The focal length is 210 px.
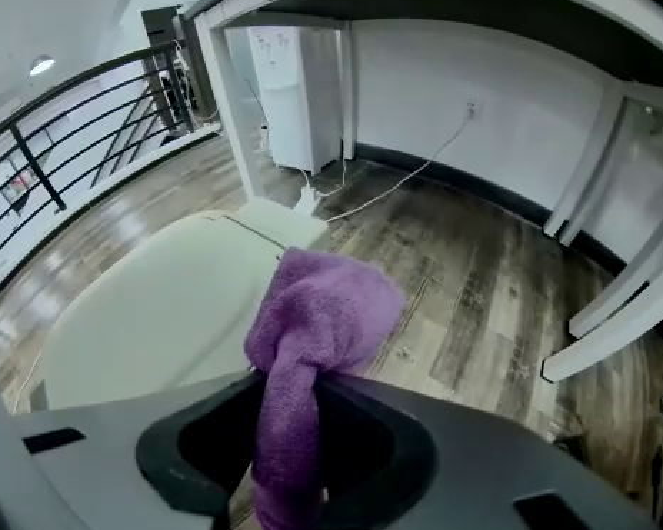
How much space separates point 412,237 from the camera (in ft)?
2.56

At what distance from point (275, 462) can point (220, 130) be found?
2.58 metres

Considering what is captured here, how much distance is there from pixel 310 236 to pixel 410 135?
1.10 metres

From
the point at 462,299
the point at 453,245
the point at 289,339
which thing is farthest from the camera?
the point at 453,245

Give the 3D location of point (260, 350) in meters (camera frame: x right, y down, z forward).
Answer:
(-0.034, 0.043, 0.099)

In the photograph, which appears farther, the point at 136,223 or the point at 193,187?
the point at 193,187

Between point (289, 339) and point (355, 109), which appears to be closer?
point (289, 339)

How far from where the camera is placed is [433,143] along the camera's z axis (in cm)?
95.6

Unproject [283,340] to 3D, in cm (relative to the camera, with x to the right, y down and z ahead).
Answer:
(-2.2, 3.7, 9.9)

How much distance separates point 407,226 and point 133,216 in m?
1.46

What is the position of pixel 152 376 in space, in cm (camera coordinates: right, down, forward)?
(-10.7, 7.0, 9.5)

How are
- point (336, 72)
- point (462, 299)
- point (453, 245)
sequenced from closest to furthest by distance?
point (462, 299), point (453, 245), point (336, 72)

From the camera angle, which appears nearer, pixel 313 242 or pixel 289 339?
pixel 289 339

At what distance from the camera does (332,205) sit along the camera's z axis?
2.993 ft

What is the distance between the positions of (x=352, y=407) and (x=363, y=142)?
132.9 centimetres

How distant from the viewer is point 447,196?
97.5 centimetres

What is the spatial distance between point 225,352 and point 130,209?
5.083 feet

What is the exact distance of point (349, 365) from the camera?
97 mm

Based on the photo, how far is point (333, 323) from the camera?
101 mm

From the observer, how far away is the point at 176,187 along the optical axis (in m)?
1.11

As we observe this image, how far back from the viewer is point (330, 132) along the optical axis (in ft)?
3.44

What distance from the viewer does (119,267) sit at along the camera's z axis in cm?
15.2

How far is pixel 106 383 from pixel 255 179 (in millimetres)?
745
